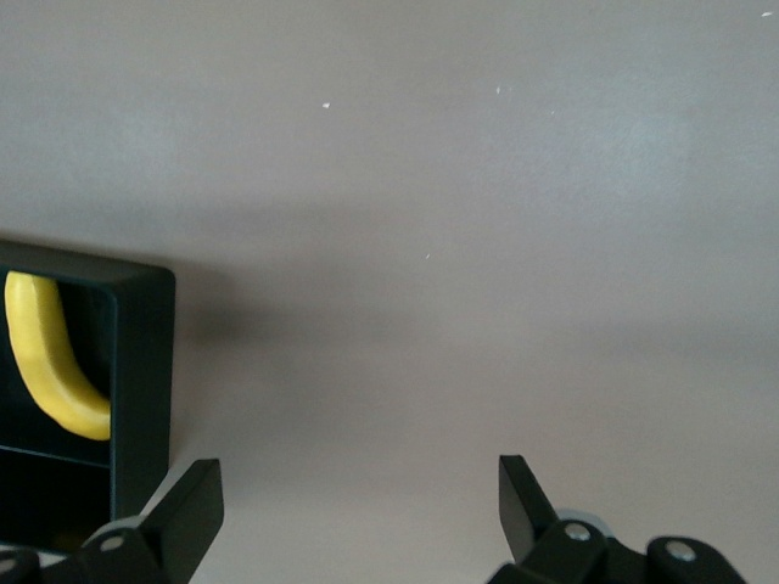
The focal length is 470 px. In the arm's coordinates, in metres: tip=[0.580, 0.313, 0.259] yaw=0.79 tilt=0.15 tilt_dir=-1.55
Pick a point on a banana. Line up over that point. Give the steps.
Banana: pixel (61, 389)
Spot straight below the gripper: (408, 296)
Gap right in the picture ≈ -0.309 m
Gap up in the picture ≈ -0.081 m
Picture right, in the arm's axes = (cos(yaw), sin(yaw)) = (cos(0.79), sin(0.79)) = (0.704, 0.710)
Picture up, in the arm's axes = (-sin(yaw), cos(yaw)) = (-0.710, 0.704)
Move = gap right × picture right + gap up × picture up = -0.309 × (0.704, 0.710) + (-0.081) × (-0.710, 0.704) = (-0.160, -0.276) m
Target = tip + move = (0.580, 0.313) + (-0.160, -0.276) = (0.420, 0.037) m
Length of the move = √((-0.160)² + (-0.276)²) = 0.319 m
Lined up before the move (within 0.02 m)? 0.319 ≥ 0.02, so no
